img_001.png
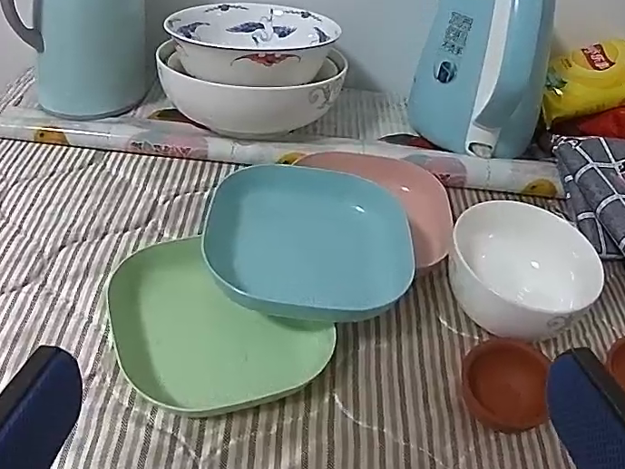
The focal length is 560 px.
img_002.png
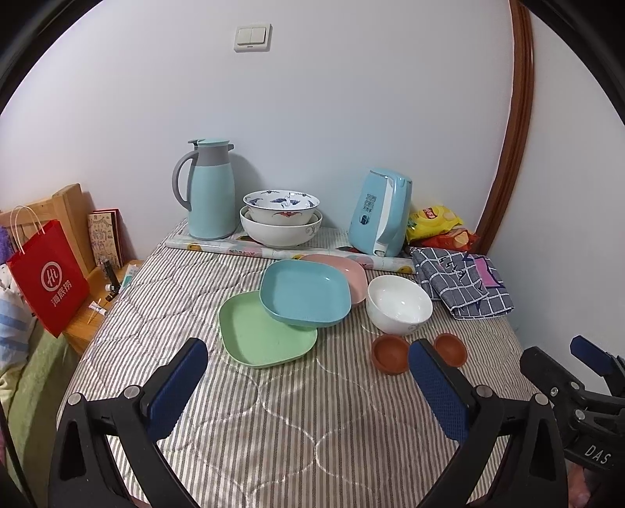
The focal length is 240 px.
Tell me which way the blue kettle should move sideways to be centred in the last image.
right
